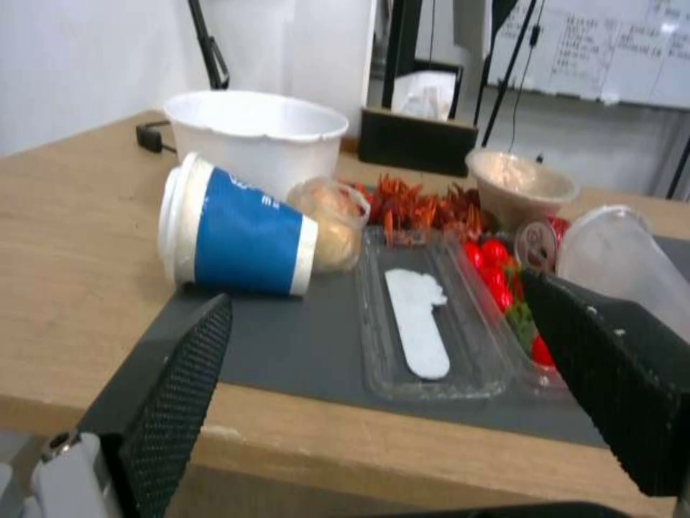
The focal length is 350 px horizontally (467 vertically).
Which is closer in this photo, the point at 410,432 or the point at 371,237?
the point at 410,432

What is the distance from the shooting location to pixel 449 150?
0.682 meters

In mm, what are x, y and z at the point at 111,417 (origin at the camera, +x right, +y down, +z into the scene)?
(-46, 22, 68)

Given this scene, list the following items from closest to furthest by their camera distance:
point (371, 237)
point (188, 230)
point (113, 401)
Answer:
point (113, 401) < point (188, 230) < point (371, 237)

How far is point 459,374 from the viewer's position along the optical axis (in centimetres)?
27.2

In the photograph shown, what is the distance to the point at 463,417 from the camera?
0.811 ft

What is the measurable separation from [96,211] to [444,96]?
0.598m

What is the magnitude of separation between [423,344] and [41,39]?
953 mm

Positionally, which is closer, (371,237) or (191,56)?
(371,237)

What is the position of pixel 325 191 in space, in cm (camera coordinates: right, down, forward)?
(-2.0, -5.5, 34.7)

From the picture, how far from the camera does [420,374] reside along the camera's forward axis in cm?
26.8

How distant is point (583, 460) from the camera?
0.779ft

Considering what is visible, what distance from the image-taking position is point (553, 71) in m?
2.311

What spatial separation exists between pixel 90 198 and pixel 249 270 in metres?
0.265

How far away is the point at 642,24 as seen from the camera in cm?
222.1

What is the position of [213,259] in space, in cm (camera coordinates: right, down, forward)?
(-10.7, -0.4, 28.4)

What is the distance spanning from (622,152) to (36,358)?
139.32 inches

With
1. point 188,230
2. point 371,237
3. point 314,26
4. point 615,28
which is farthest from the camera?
point 615,28

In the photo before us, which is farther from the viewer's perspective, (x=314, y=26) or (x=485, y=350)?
(x=314, y=26)

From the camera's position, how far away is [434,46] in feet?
8.178

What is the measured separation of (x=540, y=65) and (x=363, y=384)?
263.2 centimetres

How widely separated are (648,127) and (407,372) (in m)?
3.419

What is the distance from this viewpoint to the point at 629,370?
0.079 m
